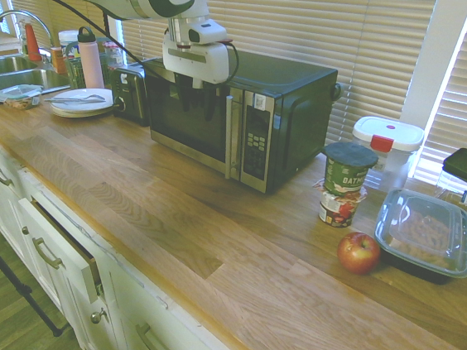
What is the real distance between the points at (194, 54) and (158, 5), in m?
0.144
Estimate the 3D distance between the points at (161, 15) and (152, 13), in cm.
1.6
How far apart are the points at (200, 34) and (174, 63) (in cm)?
14.9
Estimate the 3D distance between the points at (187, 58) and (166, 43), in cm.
8.0
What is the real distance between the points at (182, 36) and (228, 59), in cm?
10.1
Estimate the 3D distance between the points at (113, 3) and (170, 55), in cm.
18.0
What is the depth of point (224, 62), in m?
0.650
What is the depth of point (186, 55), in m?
0.706
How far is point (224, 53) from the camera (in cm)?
64.6
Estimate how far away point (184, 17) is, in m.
0.637
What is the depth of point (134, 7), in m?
0.580
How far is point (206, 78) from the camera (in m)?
0.676
